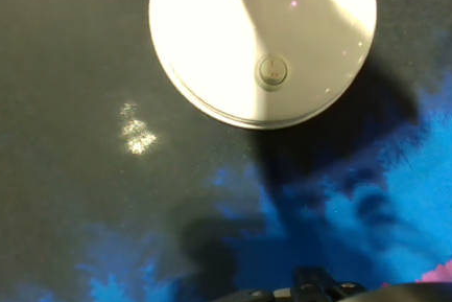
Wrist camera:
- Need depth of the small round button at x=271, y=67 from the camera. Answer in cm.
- 28.2 centimetres
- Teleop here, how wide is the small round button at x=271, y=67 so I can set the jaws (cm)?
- 1.6 centimetres
